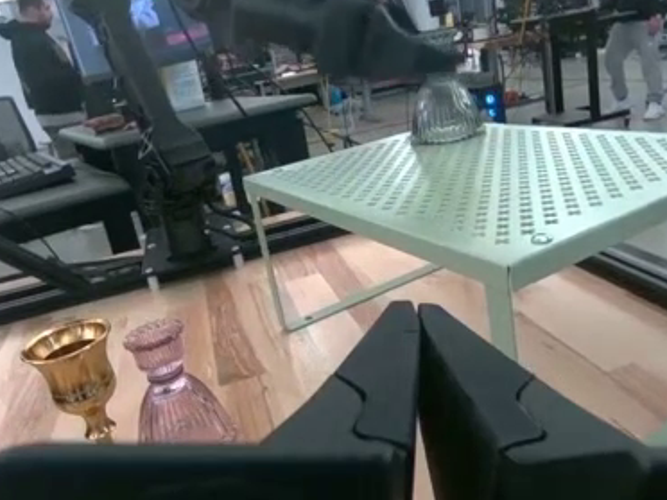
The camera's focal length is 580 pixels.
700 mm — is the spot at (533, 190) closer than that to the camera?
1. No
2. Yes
2.
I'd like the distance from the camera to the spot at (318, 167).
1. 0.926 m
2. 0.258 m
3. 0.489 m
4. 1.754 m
3.
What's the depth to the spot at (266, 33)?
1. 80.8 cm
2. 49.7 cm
2.
